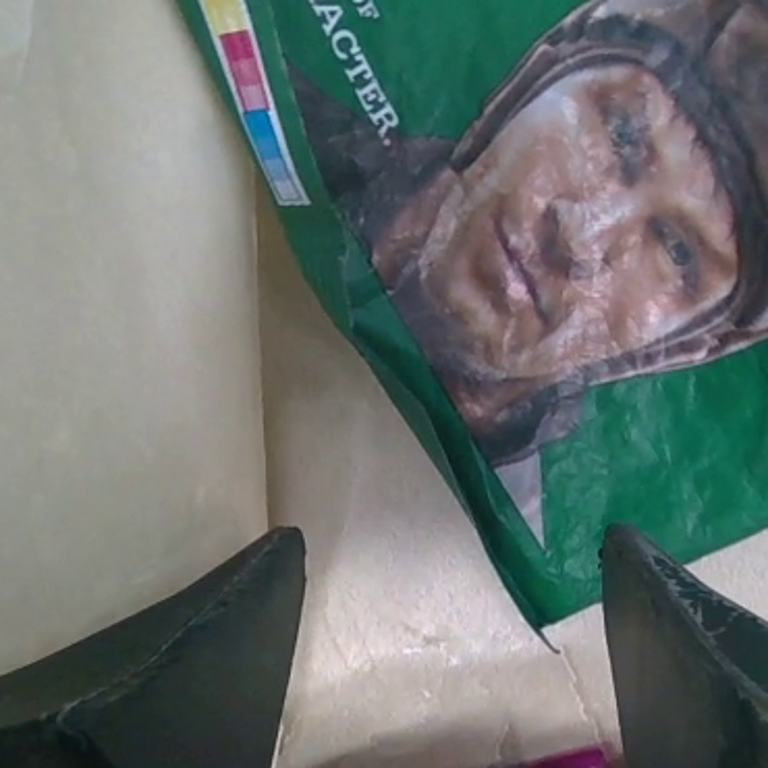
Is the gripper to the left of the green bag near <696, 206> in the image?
yes
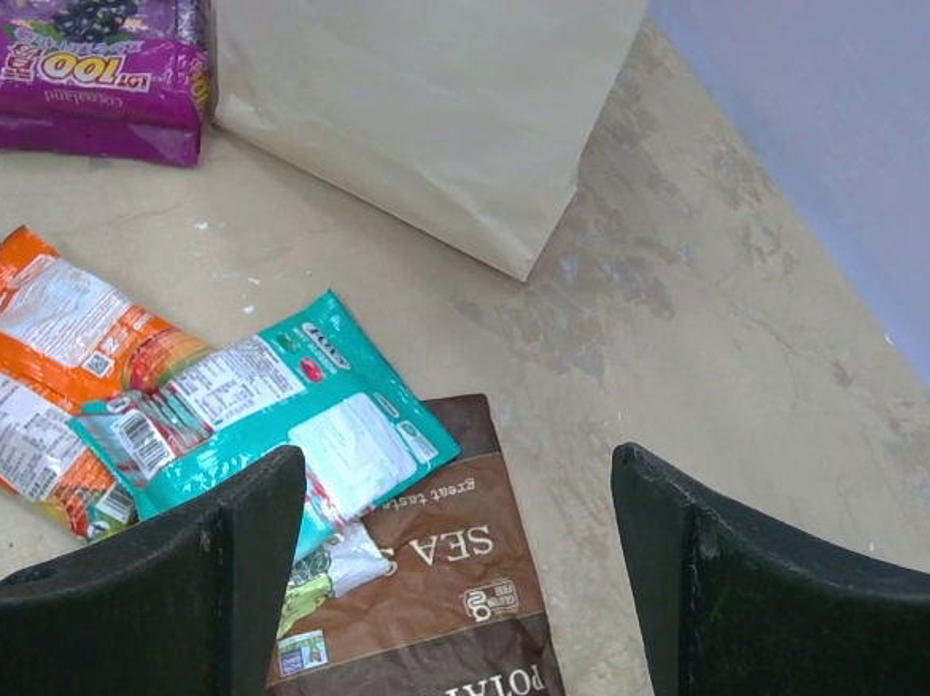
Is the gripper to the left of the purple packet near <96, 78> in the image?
no
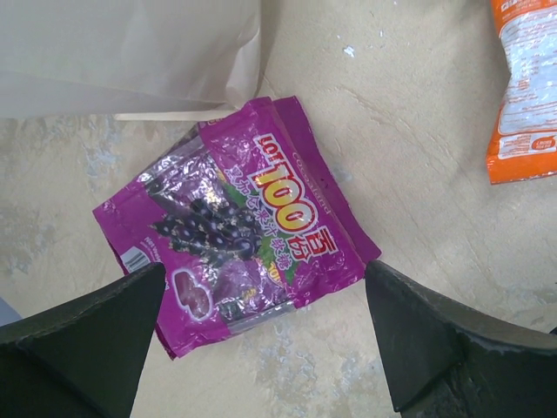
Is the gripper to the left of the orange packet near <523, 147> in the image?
yes
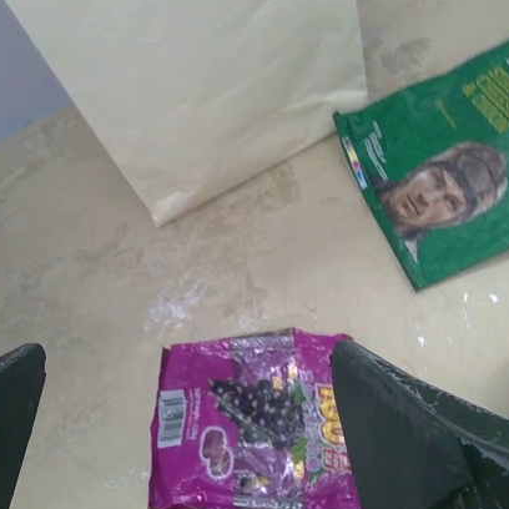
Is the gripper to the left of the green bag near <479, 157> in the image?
yes
